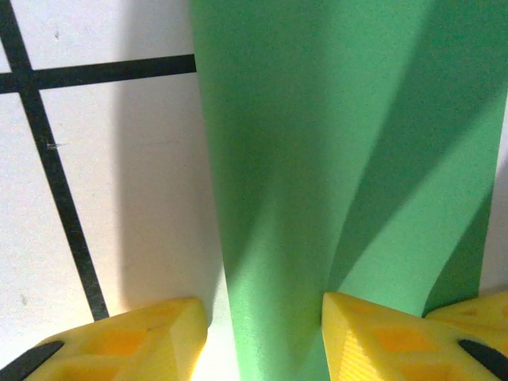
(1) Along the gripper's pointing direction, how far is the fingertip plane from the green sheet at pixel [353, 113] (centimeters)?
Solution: 1.4 cm ahead.
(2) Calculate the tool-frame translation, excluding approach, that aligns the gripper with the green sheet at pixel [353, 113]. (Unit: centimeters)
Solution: It's 2.5 cm right and 5.4 cm up in the gripper's frame.
